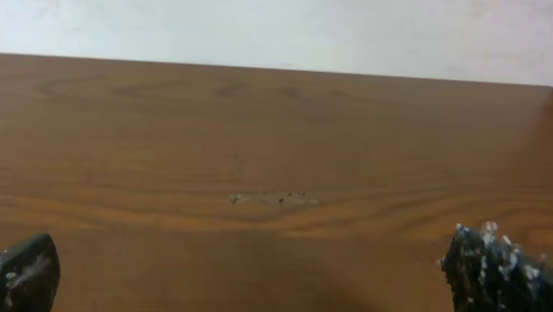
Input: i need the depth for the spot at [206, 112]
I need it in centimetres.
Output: It's roughly 48.2 cm from the lens.
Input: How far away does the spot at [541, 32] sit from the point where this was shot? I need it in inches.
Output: 24.8 in or so.
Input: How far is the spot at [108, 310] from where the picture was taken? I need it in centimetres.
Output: About 25.6 cm from the camera.
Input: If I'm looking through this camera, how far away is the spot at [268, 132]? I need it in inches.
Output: I'd estimate 18.2 in.
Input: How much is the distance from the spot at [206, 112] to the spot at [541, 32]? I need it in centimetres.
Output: About 54.4 cm apart.
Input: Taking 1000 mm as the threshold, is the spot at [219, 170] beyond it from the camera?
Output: No
